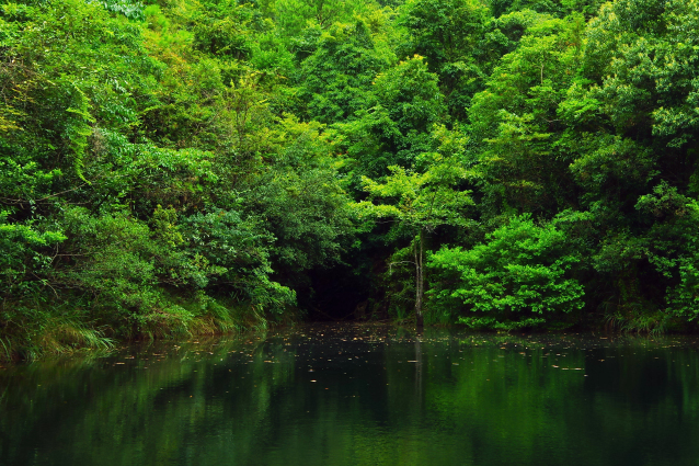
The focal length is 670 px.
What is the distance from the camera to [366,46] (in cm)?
2934

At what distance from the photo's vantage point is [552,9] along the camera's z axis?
88.9 ft

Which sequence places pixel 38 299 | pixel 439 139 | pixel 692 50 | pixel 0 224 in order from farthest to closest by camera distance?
pixel 439 139
pixel 692 50
pixel 38 299
pixel 0 224

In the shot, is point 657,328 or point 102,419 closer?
point 102,419

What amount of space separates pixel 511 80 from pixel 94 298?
14.7m

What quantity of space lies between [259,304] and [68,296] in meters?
8.01

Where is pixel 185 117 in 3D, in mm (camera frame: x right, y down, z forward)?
(-4405, -3150, 18470)

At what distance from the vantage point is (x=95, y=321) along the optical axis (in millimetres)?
14414

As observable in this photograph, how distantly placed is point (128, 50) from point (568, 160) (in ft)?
43.9

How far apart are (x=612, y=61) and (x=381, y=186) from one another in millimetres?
8277

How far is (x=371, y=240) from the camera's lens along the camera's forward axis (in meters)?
25.3

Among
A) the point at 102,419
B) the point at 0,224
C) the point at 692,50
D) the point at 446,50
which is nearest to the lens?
the point at 102,419

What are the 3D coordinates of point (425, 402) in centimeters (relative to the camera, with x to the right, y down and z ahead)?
(92, 201, 800)

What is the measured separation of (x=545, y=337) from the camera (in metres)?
18.1

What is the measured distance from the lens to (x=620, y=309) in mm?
19002

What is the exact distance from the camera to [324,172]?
73.4 feet

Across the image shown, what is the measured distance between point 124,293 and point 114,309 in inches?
54.8

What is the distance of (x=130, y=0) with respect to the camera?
575 inches

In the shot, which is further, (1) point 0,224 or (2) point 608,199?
(2) point 608,199

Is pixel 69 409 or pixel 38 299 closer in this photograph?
pixel 69 409

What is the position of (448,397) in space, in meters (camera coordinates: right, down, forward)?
(1.26, 2.06, 8.44)

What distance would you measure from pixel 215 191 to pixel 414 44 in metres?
12.4

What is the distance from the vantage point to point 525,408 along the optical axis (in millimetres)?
7486
